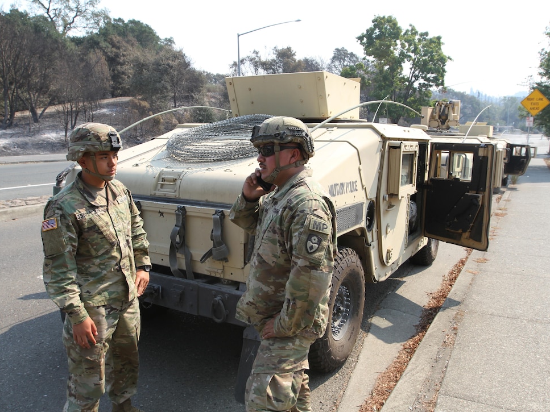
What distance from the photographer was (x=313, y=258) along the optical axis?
2.09 meters

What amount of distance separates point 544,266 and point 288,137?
5.43 m

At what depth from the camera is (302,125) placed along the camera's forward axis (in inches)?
92.0

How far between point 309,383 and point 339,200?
4.47 ft

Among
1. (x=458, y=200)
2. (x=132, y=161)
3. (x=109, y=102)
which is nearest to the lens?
(x=132, y=161)

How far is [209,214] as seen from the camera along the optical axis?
3.23 meters

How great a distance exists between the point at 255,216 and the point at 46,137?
2456 centimetres

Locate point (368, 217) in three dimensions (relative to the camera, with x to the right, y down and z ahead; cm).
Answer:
(80, 10, 397)

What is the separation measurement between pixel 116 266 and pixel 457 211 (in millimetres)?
3897

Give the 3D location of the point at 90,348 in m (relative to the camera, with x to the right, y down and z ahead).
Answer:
(-0.99, 0.77, 2.50)

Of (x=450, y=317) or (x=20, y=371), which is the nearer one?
(x=20, y=371)

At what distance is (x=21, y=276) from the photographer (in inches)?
214

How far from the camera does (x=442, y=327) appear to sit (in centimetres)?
433

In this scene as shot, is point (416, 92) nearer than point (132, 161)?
No

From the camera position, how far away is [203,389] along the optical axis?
132 inches

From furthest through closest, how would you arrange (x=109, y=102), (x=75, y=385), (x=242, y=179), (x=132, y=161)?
(x=109, y=102)
(x=132, y=161)
(x=242, y=179)
(x=75, y=385)

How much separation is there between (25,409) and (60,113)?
27.0 m

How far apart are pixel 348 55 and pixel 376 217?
44281 mm

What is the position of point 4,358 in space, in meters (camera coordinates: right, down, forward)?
(-2.14, 1.21, 3.69)

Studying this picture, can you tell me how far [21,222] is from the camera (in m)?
7.98

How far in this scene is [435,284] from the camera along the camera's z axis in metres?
5.70

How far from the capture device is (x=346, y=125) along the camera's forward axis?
4217 mm
